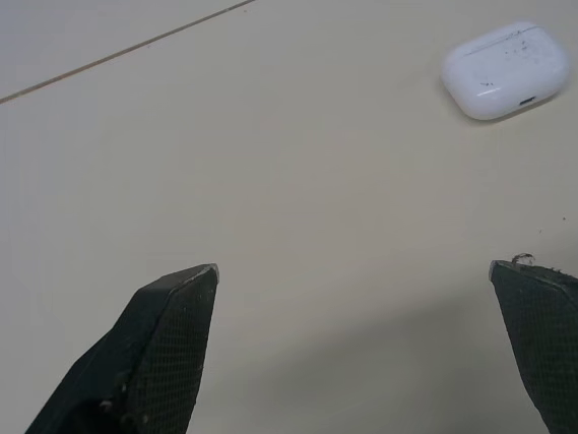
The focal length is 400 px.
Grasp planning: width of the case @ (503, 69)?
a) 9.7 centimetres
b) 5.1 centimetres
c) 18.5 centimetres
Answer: b)
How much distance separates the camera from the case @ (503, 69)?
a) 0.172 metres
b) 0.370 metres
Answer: a)
